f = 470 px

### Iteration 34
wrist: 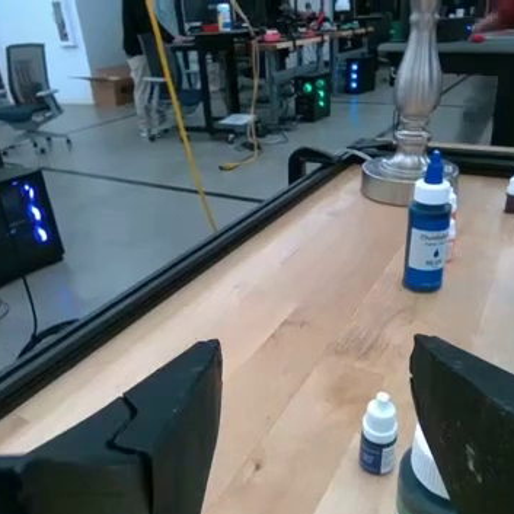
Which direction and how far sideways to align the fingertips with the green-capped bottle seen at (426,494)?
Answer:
4.2cm right

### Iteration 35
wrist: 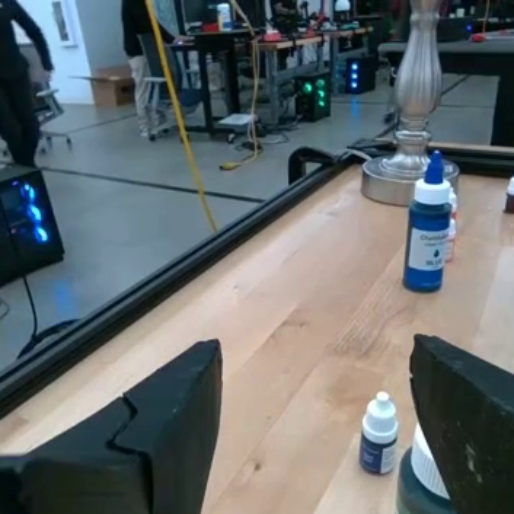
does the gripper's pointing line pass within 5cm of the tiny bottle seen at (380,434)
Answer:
no
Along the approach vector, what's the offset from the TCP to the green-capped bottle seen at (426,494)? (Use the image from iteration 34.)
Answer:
2.4cm

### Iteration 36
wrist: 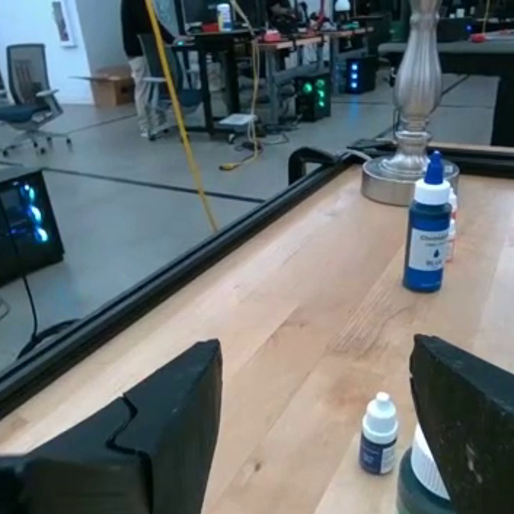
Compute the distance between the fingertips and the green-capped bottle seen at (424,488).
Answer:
8.5cm

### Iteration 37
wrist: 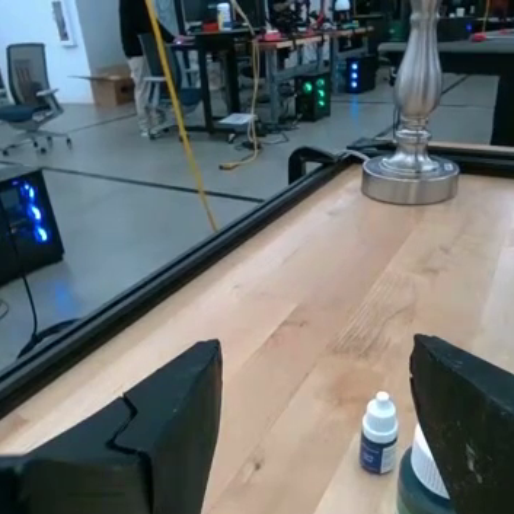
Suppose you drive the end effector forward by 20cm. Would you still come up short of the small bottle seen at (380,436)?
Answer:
no
